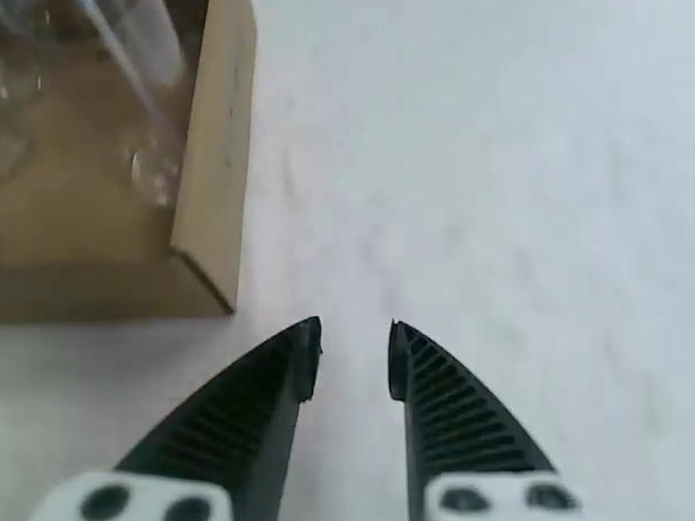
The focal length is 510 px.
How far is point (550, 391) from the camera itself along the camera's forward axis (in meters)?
0.172

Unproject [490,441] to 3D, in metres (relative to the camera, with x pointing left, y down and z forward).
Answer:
(-0.025, 0.032, 0.090)

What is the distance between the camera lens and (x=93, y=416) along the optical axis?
0.174 metres

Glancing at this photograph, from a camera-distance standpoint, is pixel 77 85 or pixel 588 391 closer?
pixel 588 391

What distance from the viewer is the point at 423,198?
0.211m

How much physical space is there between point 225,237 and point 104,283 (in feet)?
0.132

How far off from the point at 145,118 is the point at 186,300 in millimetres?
105

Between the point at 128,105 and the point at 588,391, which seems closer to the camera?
the point at 588,391

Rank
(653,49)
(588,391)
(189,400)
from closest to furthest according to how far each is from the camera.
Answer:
(189,400)
(588,391)
(653,49)

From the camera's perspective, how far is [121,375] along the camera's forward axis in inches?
7.14

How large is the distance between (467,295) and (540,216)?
4.7cm

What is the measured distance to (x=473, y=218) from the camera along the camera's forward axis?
0.205 meters

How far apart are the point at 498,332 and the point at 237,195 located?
11.0 centimetres

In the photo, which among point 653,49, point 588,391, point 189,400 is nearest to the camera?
point 189,400

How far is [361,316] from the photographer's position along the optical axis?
0.622 ft

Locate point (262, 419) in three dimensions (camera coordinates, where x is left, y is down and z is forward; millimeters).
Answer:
(16, 31, 99)

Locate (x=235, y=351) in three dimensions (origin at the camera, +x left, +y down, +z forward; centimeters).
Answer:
(4.0, 3.3, 18.4)

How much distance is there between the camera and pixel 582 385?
172 mm

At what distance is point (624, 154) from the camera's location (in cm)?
21.3

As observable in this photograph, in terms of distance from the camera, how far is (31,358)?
0.186m

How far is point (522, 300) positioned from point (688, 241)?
7.0 centimetres
